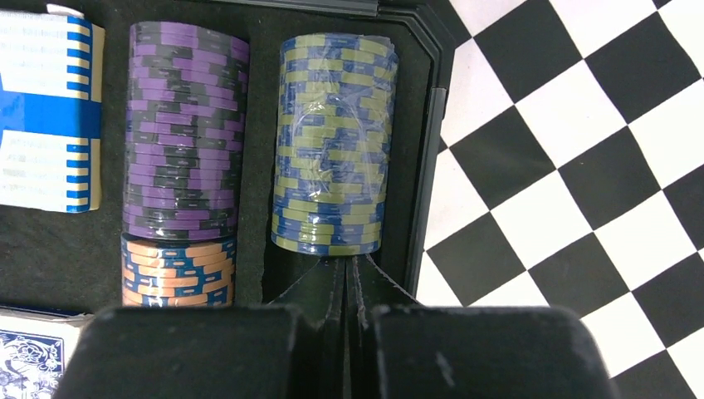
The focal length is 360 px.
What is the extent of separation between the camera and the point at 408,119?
0.123 m

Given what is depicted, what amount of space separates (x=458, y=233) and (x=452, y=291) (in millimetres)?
30

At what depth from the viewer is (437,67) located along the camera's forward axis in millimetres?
120

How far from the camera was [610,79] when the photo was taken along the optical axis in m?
0.166

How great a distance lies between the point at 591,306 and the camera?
181mm

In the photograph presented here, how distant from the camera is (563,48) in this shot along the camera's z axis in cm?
16.5

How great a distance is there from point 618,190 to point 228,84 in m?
0.182

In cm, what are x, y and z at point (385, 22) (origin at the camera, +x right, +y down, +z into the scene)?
(1.2, -5.9, 11.9)

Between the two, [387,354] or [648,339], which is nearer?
[387,354]

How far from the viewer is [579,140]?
17.0cm

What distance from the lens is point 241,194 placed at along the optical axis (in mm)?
127

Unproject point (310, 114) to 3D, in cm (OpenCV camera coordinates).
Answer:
(-1.2, -2.6, 10.9)

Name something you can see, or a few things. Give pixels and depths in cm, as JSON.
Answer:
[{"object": "case", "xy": [425, 166], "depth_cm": 12.4}]

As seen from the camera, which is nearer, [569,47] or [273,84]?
[273,84]

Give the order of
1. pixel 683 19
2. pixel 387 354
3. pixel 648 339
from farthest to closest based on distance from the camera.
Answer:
pixel 648 339 → pixel 683 19 → pixel 387 354

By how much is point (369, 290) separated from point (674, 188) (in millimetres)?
176

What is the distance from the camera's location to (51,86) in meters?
0.118

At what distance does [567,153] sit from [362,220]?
119 millimetres
